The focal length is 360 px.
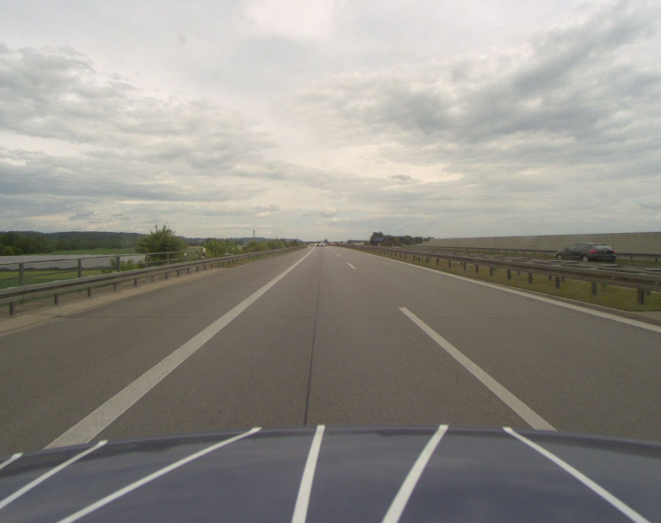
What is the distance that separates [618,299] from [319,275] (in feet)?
37.4

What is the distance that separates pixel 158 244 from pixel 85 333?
1761cm

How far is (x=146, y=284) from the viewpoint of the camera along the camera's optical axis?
586 inches

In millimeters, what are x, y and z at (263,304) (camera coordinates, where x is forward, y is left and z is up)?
(9795, 1817, -1137)

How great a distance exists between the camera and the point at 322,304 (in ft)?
31.4

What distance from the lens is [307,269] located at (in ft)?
69.8

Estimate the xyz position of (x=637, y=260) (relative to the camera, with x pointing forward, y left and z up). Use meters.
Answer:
(21.49, -17.69, 0.12)

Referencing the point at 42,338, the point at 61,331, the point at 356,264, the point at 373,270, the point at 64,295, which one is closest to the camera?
the point at 42,338

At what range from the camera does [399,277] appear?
611 inches

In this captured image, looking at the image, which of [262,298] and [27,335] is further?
[262,298]

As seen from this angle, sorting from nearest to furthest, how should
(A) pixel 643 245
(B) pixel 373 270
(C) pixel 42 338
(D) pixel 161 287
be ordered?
(C) pixel 42 338 → (D) pixel 161 287 → (B) pixel 373 270 → (A) pixel 643 245

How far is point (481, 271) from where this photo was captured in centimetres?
1686

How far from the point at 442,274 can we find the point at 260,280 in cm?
813

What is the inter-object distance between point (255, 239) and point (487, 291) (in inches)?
1830

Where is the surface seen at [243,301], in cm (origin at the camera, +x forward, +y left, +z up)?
(1045, 252, -114)

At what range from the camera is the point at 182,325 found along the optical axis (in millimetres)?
7579

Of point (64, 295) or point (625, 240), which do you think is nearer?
point (64, 295)

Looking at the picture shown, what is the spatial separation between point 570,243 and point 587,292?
96.9 ft

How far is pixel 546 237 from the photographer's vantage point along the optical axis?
3864 centimetres

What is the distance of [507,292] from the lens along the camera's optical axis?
10807mm

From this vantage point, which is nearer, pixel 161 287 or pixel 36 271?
pixel 36 271

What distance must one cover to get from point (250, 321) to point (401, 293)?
5148mm

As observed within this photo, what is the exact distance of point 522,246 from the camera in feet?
142
